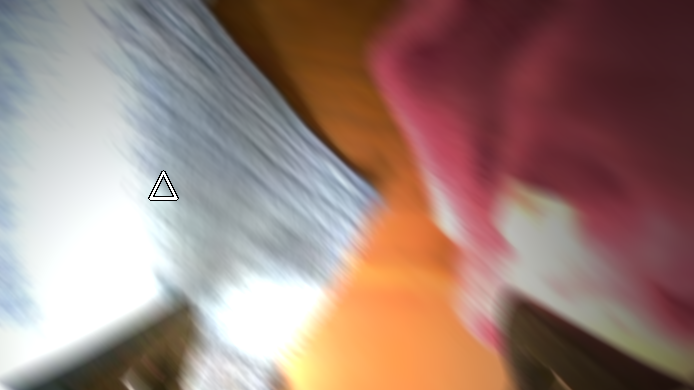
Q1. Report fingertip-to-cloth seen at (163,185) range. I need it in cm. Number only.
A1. 8.0

